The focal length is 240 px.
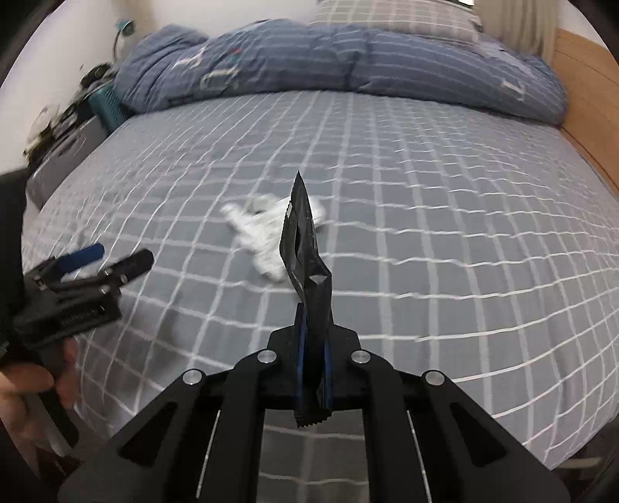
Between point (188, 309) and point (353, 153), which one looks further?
point (353, 153)

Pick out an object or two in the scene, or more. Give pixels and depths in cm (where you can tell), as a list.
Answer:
- black plastic wrapper [307,266]
- tissue [267,236]: 22.8 cm

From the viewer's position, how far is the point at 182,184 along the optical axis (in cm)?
30.9

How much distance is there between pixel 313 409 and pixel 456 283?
0.174 meters

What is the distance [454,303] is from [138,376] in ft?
0.931

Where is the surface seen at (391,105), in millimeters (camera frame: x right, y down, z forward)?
(198, -380, 511)

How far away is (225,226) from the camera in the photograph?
24.6cm

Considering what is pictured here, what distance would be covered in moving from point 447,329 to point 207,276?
21.8 cm

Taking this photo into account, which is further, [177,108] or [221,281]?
[177,108]

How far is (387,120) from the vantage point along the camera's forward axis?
0.437m

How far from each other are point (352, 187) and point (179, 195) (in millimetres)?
237

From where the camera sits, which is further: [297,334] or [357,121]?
[357,121]

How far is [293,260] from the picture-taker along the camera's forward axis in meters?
0.134

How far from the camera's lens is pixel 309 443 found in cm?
11.4

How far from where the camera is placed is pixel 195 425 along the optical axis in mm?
45

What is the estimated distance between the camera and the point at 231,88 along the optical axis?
606 millimetres

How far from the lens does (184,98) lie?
2.131ft

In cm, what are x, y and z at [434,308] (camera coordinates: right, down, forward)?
(10.0, 4.7, 17.8)
